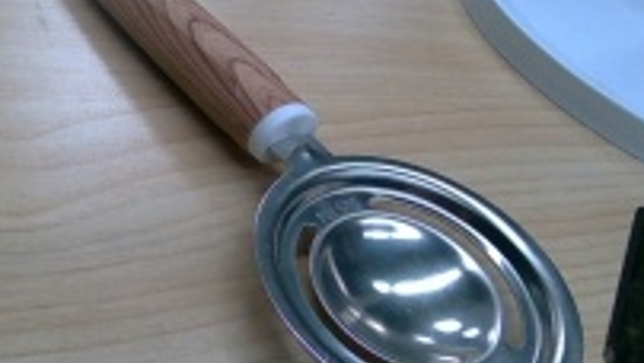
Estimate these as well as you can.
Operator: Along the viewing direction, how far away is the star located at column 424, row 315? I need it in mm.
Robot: Not in this picture.
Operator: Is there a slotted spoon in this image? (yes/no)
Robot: Yes.
